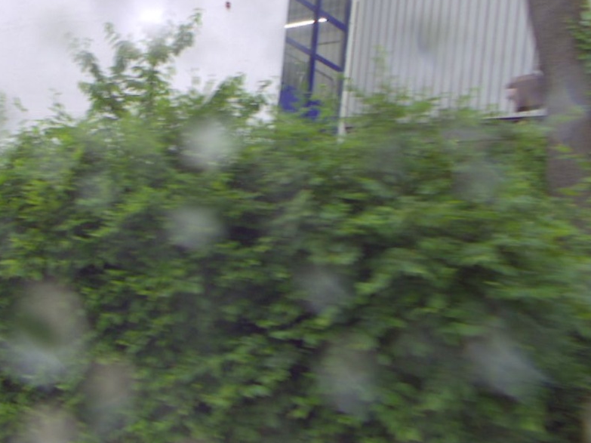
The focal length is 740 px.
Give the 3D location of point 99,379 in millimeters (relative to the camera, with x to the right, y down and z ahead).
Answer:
(-1232, 964, 4564)

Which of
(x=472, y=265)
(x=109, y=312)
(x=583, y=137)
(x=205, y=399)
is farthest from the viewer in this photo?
(x=583, y=137)

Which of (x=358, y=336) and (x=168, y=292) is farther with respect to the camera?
(x=168, y=292)

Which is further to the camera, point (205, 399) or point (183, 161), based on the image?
point (183, 161)

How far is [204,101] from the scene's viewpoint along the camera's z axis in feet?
16.8

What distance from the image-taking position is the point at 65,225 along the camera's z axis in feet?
15.9

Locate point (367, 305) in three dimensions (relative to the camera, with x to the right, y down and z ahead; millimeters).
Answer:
(375, 442, 4218)

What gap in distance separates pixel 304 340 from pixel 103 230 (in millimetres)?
1437

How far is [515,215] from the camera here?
4196 millimetres

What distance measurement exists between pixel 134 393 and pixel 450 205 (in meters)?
2.18

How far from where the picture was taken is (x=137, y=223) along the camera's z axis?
15.4 feet

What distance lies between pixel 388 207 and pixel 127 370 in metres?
1.89

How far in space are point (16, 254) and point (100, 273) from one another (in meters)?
0.72

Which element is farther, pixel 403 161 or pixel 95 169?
pixel 95 169

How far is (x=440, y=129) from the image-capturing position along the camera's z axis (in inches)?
189

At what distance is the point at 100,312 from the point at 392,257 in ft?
6.25

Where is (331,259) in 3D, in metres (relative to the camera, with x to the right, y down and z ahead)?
(0.19, 0.20, 4.23)

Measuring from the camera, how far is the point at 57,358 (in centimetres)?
476

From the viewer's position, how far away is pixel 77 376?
4586 millimetres

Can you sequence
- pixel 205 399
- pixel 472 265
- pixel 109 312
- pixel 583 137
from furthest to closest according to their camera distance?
pixel 583 137
pixel 109 312
pixel 205 399
pixel 472 265

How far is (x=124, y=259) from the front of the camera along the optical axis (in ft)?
16.0

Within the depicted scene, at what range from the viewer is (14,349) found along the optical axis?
198 inches

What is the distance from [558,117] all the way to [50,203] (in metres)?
3.15
